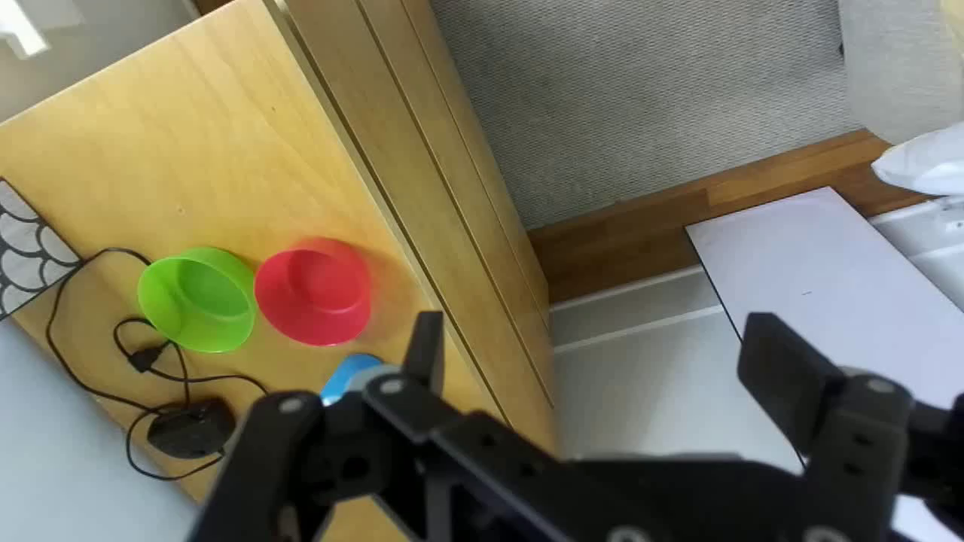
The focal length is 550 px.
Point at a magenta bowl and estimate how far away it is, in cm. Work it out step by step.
Location: (312, 293)
Edge pixels: (264, 314), (372, 276)
Size in pixels = √((372 − 264)² + (314 − 276)²) = 114 px
True size ≈ 11.7 cm
Distance from the camera = focal length × true size ÷ size in pixels = 550 × 11.7 ÷ 114 = 56.4 cm
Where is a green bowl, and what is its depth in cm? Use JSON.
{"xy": [197, 299], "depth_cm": 61.8}
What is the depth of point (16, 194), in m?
0.554
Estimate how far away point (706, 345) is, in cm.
119.7
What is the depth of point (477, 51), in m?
1.185
